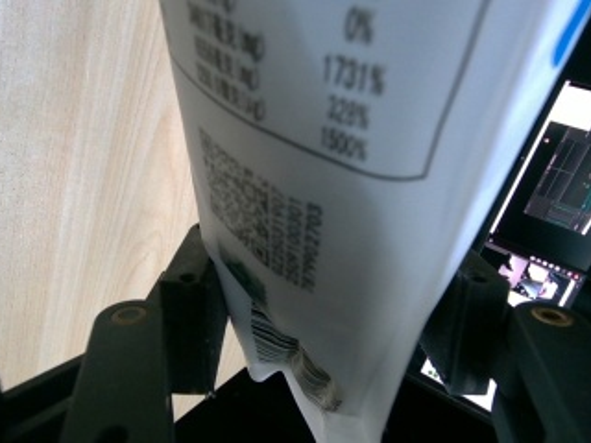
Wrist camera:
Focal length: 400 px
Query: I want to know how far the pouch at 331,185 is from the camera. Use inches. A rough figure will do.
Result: Maybe 2 inches.
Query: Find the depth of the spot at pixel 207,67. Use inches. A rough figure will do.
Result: Estimated at 2 inches.
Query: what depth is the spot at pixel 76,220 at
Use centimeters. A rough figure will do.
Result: About 19 centimeters.
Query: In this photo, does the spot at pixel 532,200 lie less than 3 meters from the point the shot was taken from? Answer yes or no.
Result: Yes.
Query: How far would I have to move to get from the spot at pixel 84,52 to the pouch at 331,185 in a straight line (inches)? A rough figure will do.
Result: 6 inches
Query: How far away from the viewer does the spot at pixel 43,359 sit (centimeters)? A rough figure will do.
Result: I'd say 21 centimeters.
